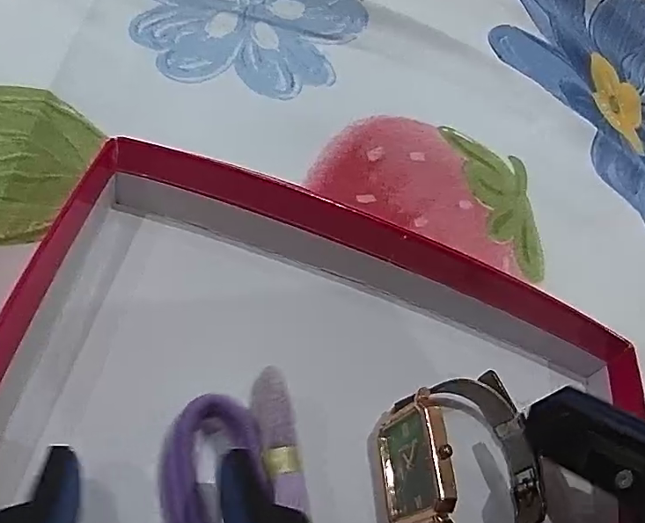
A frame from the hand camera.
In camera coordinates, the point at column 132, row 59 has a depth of 20.3 centimeters.
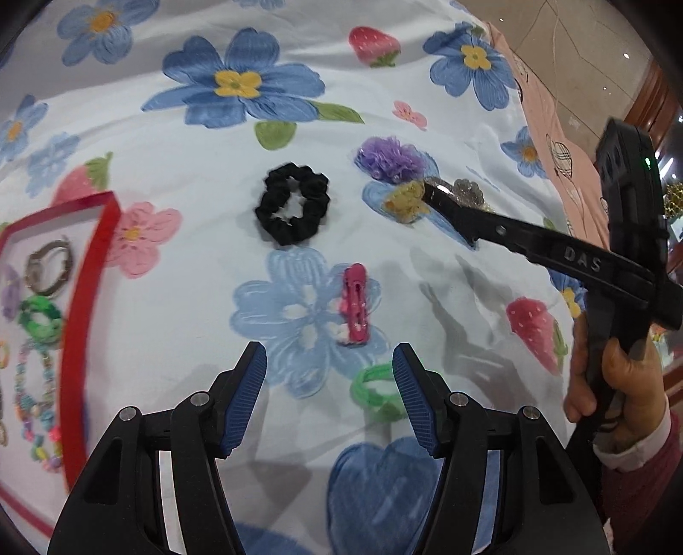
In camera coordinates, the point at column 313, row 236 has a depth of 21.4 centimeters.
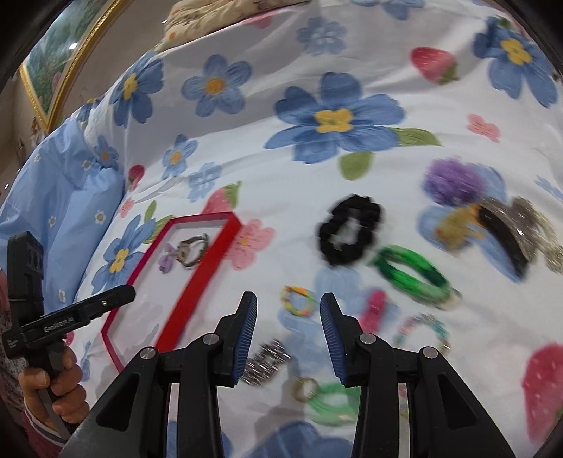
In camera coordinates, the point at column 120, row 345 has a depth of 26.4 centimeters.
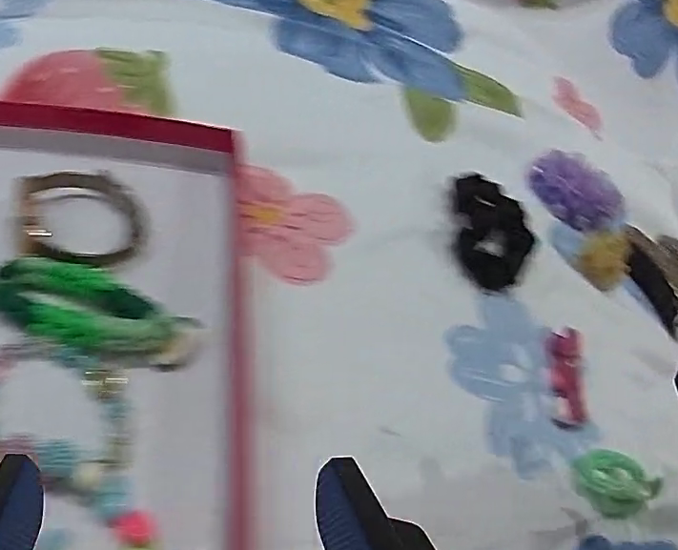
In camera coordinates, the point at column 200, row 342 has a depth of 23.7 centimeters.
